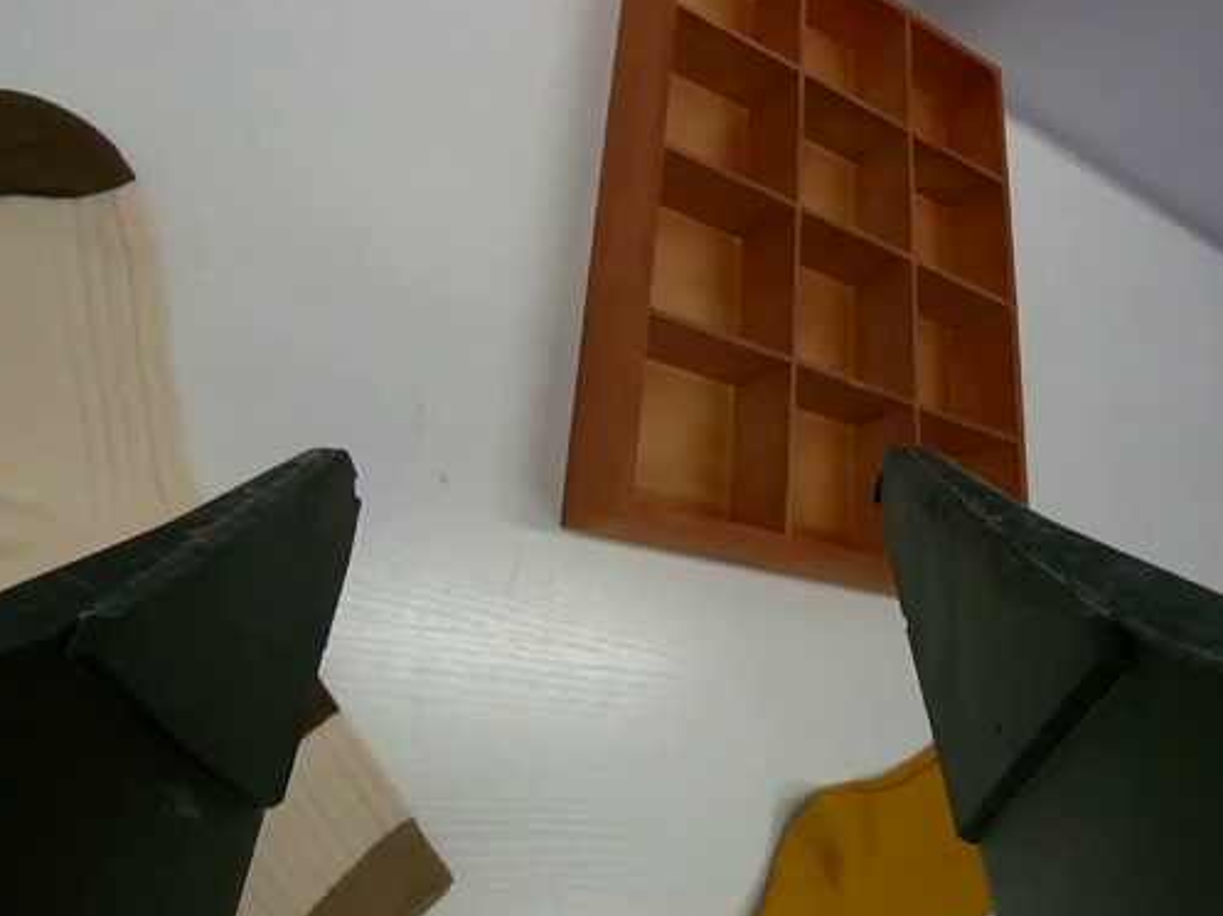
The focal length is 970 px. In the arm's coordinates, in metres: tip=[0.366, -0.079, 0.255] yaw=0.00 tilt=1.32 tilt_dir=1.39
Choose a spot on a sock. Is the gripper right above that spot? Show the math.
Sock: pixel (20, 245)
Where the gripper would land: (257, 618)
Offset right in the picture ~ -0.096 m
Offset up in the picture ~ 0.115 m
Picture right, in the arm's axes = (cos(yaw), sin(yaw)) = (cos(0.00), sin(0.00)) = (1.000, 0.000)
Picture up, in the arm's axes = (-sin(yaw), cos(yaw)) = (0.000, 1.000)
Move = offset right * picture right + offset up * picture up = -0.096 * (1.000, 0.000) + 0.115 * (0.000, 1.000) = (-0.096, 0.115) m
Goal = tip + move = (0.366, -0.079) + (-0.096, 0.115) = (0.270, 0.036) m
Distance to move = sqrt((-0.096)**2 + 0.115**2) = 0.150 m
Lined up (within 0.02 m)? 0.150 >= 0.02, so no
